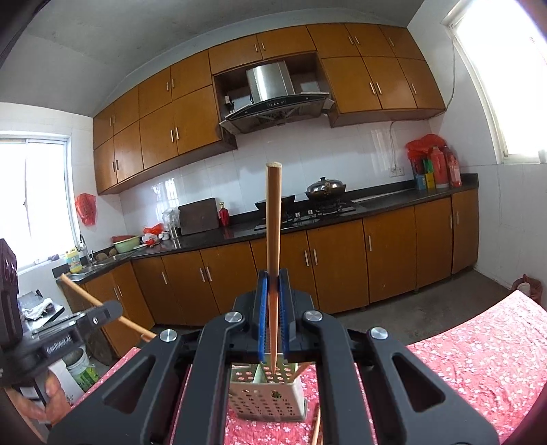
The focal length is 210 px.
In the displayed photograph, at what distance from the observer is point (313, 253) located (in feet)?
4.427

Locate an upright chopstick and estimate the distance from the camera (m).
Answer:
(273, 212), 0.094 m

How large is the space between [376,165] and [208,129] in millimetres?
1485

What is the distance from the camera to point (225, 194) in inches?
76.07

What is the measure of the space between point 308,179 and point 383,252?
2.949 ft

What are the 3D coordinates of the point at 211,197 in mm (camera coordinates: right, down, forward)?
(-587, -242, 1956)

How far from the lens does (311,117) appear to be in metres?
1.727

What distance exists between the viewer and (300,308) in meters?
0.086

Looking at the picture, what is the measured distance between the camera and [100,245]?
168.4 centimetres

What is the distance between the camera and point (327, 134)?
1742 mm

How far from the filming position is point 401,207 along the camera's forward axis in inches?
48.47

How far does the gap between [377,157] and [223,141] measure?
1358mm

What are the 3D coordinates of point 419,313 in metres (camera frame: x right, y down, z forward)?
(1.027, 0.634, 1.115)

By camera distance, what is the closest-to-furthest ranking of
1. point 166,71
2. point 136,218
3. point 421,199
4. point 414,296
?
point 421,199 → point 414,296 → point 166,71 → point 136,218

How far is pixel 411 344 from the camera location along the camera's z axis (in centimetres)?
33.6

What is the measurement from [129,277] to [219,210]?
105.4 centimetres

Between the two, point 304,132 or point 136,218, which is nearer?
point 304,132

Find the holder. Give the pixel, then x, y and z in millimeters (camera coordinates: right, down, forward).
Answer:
(269, 398), at (-5, 258, 230)

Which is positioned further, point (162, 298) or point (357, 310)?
point (162, 298)
